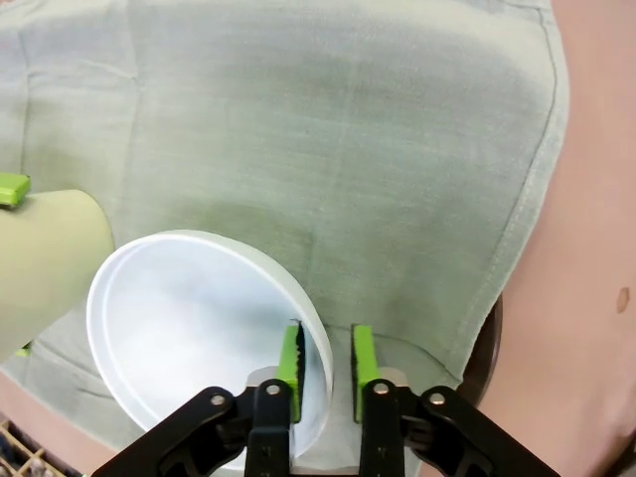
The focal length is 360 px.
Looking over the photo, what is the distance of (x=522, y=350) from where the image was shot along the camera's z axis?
15.4cm

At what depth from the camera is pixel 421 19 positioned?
0.127 m

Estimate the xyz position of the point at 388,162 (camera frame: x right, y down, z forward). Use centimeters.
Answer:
(3.4, -3.8, 15.1)

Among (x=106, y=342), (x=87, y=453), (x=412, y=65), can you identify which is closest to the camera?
(x=412, y=65)

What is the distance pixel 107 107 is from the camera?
0.184 meters

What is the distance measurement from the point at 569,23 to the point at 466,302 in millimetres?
141

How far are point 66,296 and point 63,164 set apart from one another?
0.100 metres

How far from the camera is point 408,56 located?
13.4cm

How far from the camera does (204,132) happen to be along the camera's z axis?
0.170 metres

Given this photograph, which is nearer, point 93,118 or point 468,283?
point 468,283

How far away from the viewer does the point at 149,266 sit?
15.8cm

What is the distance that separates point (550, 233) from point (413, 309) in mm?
74

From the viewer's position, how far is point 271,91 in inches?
6.08

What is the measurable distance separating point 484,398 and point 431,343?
47 mm

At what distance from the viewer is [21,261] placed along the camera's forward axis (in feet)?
0.426

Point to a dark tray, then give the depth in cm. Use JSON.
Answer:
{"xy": [489, 344], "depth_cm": 15.8}

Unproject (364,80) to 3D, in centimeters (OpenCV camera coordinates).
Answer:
(2.3, -7.2, 14.2)

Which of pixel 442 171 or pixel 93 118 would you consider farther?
pixel 93 118
